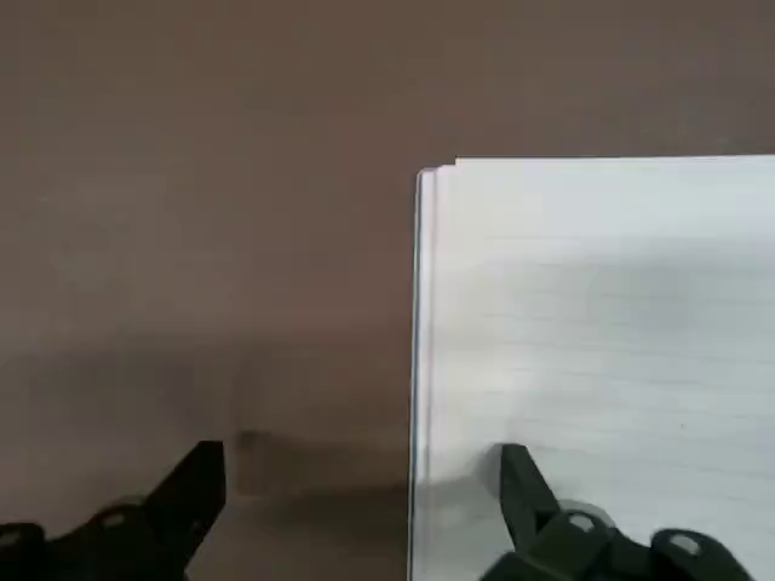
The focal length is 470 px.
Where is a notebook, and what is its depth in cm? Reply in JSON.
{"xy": [596, 293], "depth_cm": 13.9}
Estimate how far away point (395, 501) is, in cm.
15.3
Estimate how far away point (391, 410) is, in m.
0.152
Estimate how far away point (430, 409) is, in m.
0.147
